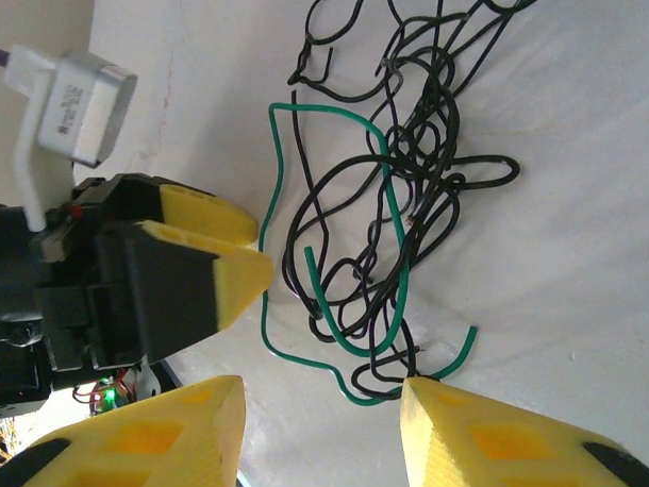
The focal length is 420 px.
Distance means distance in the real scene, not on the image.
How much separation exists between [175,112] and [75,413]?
0.42 metres

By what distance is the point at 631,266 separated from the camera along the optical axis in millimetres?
133

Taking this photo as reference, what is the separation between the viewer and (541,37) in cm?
14.9

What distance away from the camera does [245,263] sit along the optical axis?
18.6 centimetres

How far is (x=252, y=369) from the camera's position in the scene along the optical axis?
0.881ft

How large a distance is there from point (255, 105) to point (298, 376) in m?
0.17

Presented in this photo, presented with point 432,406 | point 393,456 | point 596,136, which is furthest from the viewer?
point 393,456

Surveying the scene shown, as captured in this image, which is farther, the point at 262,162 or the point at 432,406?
the point at 262,162

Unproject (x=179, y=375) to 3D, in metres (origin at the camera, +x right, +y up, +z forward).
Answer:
(-0.118, -0.108, 0.336)

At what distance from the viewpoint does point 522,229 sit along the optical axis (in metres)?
0.15

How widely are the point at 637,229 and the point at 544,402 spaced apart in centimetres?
6.8

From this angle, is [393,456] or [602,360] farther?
[393,456]

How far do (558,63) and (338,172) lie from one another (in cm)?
10.4

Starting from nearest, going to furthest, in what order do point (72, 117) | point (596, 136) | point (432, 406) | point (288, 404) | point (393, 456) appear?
point (432, 406), point (596, 136), point (72, 117), point (393, 456), point (288, 404)

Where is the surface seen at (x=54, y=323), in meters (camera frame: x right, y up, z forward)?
(-0.111, -0.033, 0.168)

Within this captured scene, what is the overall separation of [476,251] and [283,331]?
0.13 metres

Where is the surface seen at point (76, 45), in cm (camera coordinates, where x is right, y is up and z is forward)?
(-31.9, 25.5, 52.8)

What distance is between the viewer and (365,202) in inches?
8.02

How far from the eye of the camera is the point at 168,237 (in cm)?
17.2

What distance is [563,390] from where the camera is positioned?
0.482ft

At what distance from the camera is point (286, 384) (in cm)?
24.6

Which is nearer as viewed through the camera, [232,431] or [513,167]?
[232,431]

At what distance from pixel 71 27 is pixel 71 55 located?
1.527 ft
